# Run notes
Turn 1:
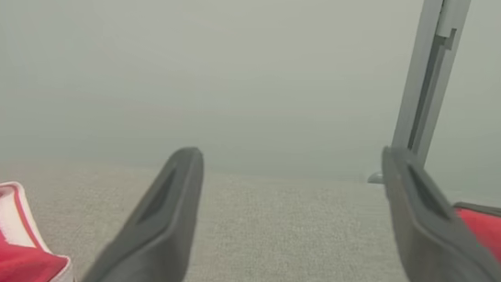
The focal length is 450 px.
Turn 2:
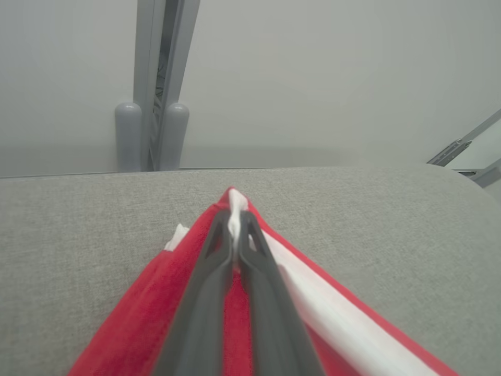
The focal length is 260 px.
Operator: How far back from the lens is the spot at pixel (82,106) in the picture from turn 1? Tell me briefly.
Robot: 740 mm, roughly.
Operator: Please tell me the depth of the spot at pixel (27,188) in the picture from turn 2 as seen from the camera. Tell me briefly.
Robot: About 120 mm from the camera.
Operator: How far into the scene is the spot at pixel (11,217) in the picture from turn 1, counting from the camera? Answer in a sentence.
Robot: Its depth is about 318 mm.
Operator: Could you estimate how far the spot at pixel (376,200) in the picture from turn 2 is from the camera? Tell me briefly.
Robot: 234 mm from the camera.
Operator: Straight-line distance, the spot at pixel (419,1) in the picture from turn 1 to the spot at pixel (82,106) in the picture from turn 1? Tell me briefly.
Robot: Looks like 547 mm.
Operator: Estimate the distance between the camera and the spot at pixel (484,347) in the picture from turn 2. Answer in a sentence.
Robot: The camera is 177 mm from the spot at pixel (484,347) in the picture from turn 2.
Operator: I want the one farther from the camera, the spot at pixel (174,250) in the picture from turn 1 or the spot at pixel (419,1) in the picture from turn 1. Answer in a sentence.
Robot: The spot at pixel (419,1) in the picture from turn 1 is further.
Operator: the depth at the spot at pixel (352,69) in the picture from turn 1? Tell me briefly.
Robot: About 691 mm from the camera.
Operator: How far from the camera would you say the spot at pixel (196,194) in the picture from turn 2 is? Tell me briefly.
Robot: Approximately 159 mm.
